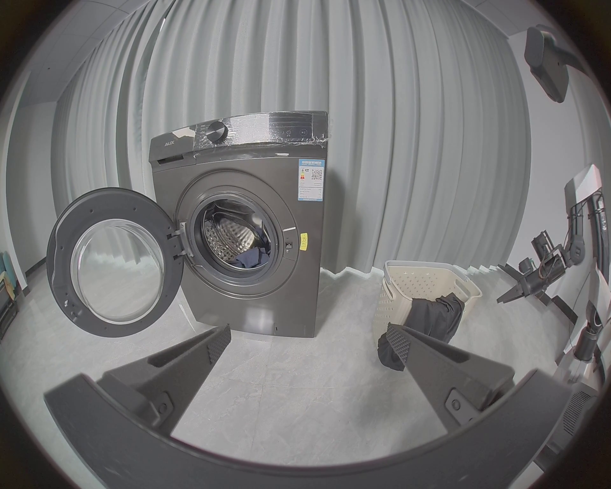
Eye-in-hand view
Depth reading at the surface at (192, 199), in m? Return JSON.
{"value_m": 0.458}
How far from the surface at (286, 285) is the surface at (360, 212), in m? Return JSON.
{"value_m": 0.744}
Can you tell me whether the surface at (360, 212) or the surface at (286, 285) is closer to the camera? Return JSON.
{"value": "surface at (286, 285)"}
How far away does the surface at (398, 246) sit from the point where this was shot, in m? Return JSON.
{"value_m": 1.125}
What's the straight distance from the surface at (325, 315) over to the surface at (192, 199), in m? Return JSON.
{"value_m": 0.791}
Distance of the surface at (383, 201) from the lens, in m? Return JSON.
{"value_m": 0.957}
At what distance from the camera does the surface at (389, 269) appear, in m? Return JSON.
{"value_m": 0.658}
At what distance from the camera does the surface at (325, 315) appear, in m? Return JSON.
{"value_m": 0.823}
